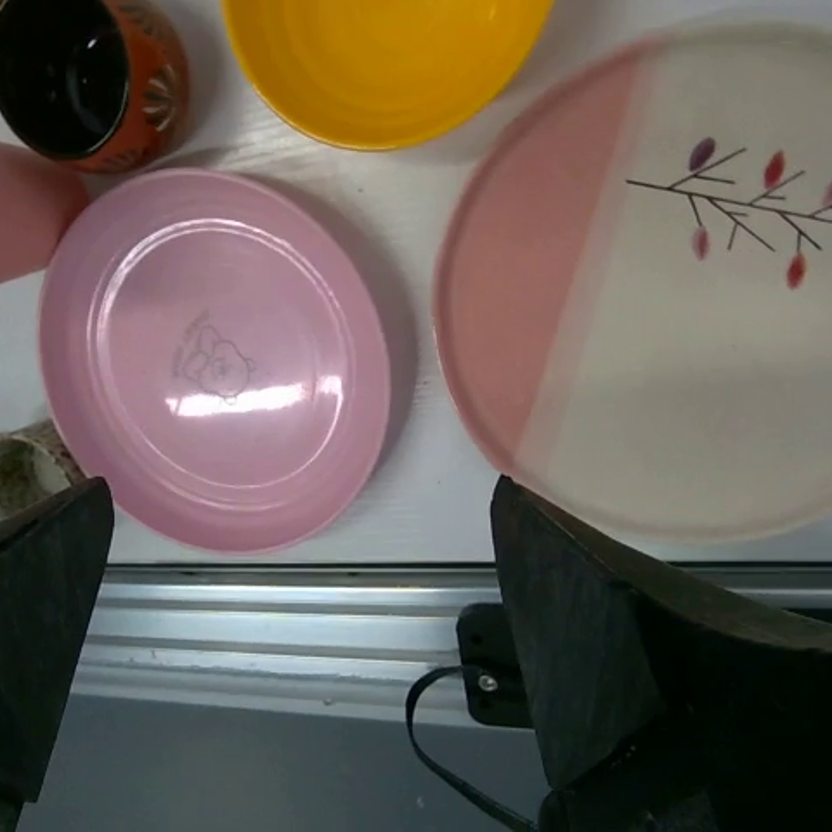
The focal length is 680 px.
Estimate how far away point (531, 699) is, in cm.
12.2
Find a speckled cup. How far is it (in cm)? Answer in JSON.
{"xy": [16, 470], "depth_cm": 42.0}
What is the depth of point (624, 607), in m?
0.083
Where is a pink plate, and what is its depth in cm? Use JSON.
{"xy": [214, 356], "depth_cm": 36.4}
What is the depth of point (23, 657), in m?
0.108
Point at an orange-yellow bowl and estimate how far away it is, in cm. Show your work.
Pixel: (387, 59)
Endpoints: (247, 76), (513, 76)
Apparent span = 513 - 247 = 266 px
Actual span ~ 10.3 cm
Distance = focal length * actual span / apparent span = 680 * 10.3 / 266 = 26.3 cm
